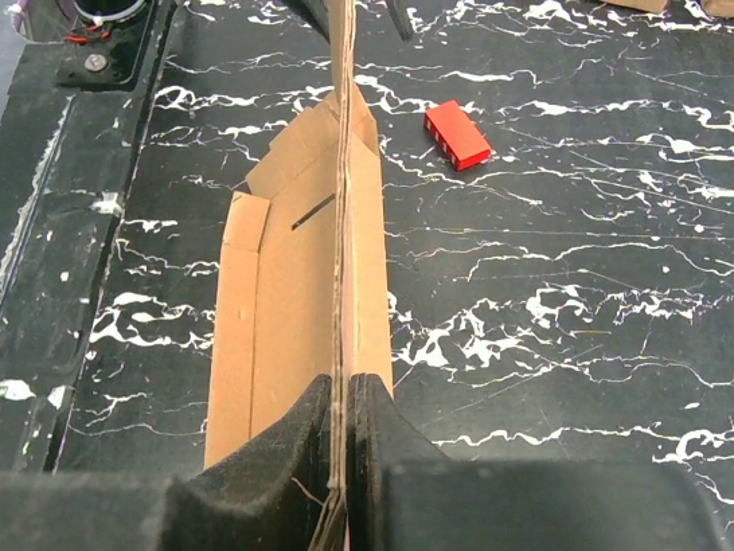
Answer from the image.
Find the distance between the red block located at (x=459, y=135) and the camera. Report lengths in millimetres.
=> Around 420 mm.
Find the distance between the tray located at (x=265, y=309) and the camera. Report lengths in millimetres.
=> Around 356 mm.
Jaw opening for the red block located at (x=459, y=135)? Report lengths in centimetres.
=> That'd be about 3.3 cm.
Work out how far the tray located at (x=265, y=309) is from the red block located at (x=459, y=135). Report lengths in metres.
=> They're about 0.210 m apart.
